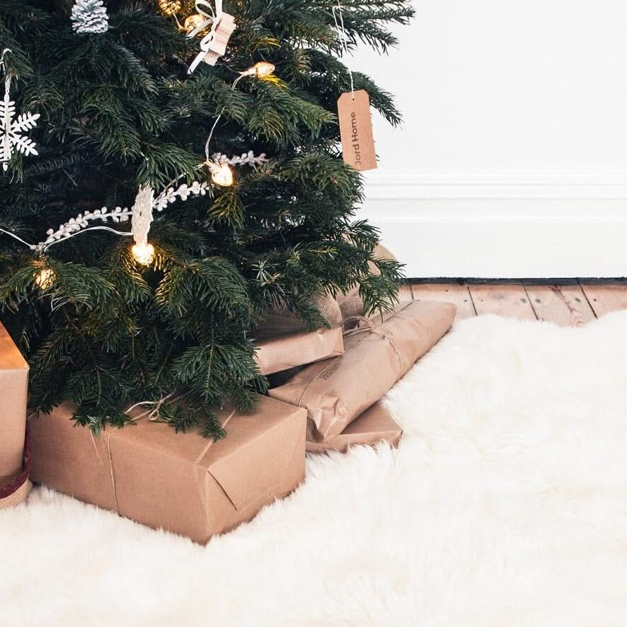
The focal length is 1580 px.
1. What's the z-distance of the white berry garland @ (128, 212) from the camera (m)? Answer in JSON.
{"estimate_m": 1.74}
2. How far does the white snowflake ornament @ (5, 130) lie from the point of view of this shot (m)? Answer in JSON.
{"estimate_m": 1.64}
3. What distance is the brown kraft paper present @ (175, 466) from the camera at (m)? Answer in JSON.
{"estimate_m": 1.71}
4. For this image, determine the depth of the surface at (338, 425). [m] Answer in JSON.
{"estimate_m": 1.92}
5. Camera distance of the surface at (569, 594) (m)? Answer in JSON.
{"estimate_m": 1.70}
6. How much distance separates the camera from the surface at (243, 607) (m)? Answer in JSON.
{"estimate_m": 1.66}
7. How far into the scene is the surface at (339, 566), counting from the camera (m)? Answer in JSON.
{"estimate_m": 1.74}
